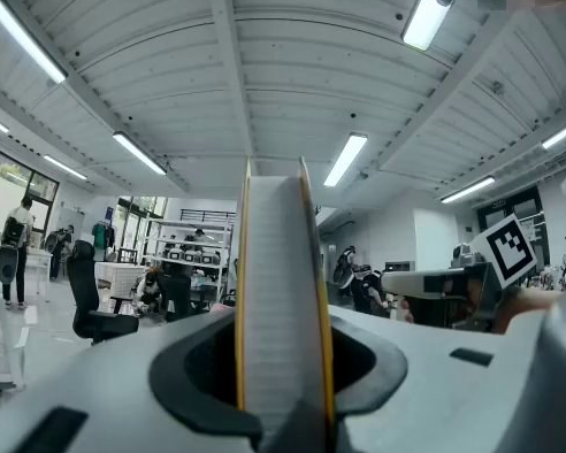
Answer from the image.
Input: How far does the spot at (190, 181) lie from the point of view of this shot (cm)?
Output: Depth: 370.0 cm.
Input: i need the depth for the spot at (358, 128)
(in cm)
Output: Approximately 197.6 cm.
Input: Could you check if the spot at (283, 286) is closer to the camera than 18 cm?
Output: Yes
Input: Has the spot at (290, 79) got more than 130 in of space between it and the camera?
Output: No
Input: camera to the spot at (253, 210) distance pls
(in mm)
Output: The depth is 101 mm.
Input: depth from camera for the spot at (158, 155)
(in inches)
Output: Close to 103.3 in.
